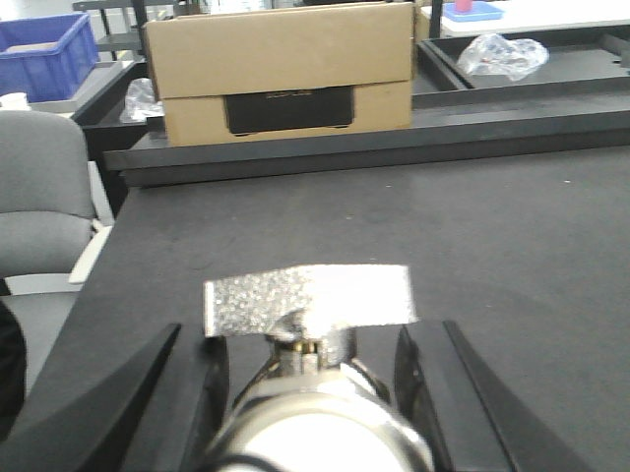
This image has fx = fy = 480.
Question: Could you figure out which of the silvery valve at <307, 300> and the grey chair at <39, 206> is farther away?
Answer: The grey chair

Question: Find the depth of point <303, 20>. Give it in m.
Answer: 0.850 m

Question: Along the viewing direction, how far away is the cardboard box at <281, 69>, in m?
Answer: 0.885 m

